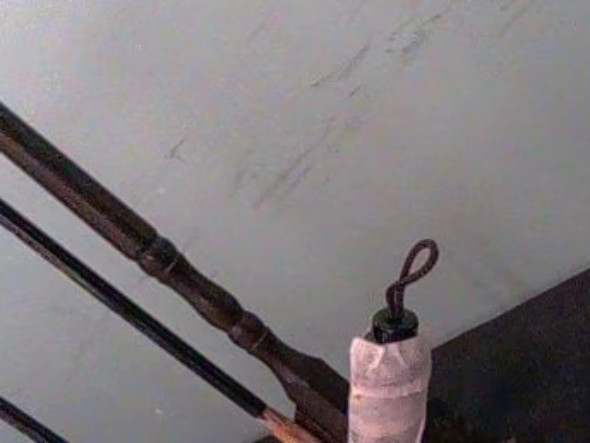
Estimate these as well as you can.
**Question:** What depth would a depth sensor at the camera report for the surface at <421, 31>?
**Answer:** 0.341 m

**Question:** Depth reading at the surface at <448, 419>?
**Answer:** 0.289 m

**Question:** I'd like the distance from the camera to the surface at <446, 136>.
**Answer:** 0.372 m

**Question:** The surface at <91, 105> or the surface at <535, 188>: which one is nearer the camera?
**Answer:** the surface at <535, 188>

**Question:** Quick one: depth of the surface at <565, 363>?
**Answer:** 0.345 m

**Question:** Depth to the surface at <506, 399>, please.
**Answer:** 0.366 m

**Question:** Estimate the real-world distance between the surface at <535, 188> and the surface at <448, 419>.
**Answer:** 0.152 m

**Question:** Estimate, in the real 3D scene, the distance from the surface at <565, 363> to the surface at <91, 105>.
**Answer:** 0.319 m

